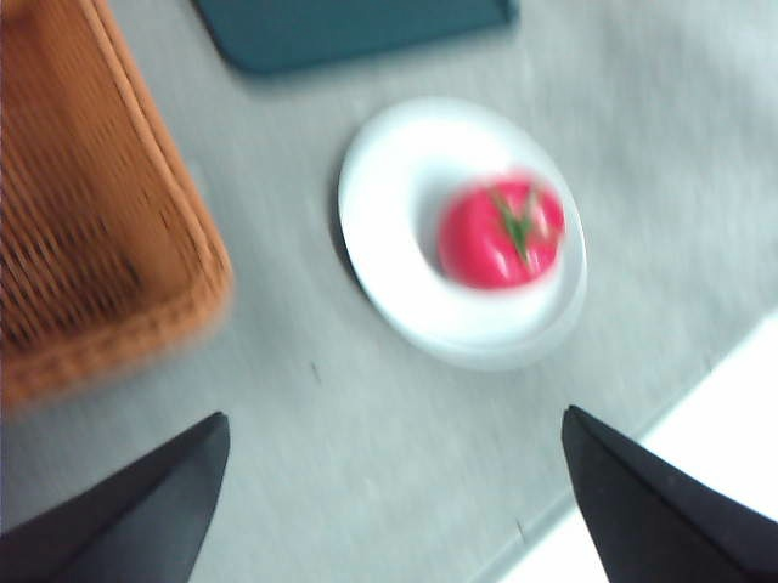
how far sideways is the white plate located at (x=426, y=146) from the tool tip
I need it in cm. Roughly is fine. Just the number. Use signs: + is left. -2
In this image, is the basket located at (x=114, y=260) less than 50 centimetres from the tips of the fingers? Yes
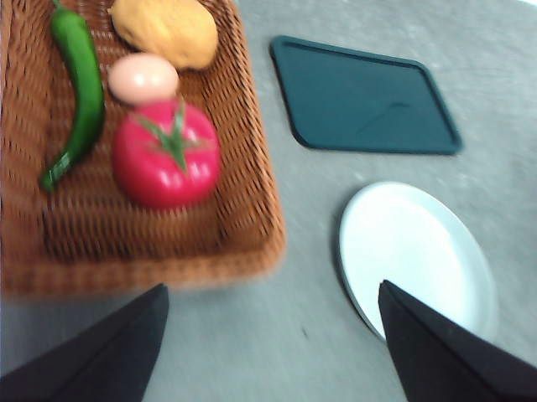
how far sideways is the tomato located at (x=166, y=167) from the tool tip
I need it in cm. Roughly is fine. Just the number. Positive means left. 8
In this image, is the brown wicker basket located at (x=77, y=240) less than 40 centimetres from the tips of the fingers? Yes
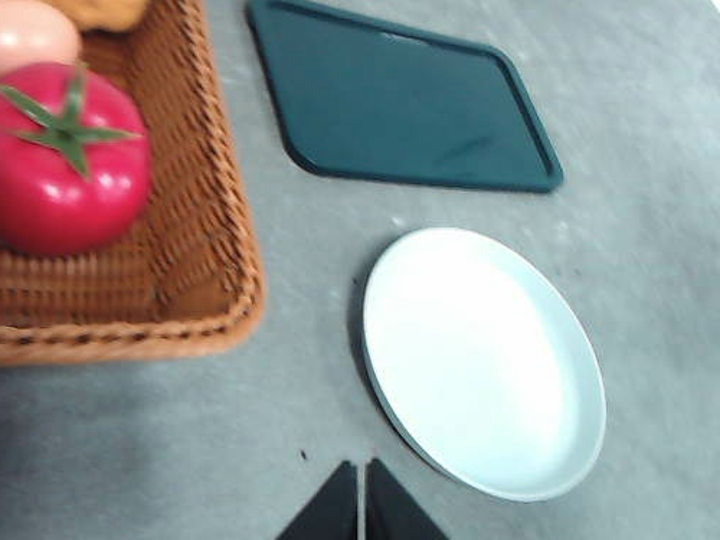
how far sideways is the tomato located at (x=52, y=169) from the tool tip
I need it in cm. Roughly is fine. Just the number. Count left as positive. 13
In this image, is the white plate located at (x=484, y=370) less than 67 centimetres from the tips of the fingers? Yes
